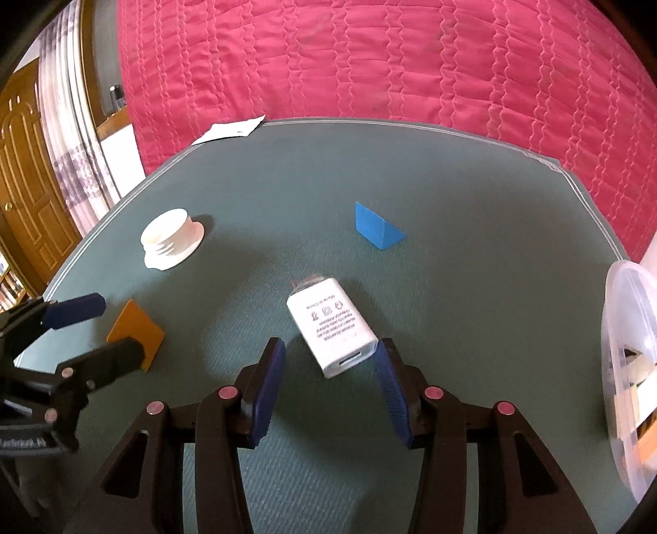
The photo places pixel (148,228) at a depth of 7 inches.
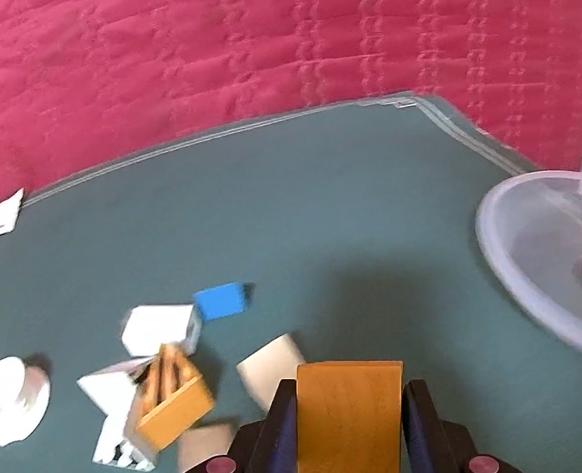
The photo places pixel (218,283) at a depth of 12 inches.
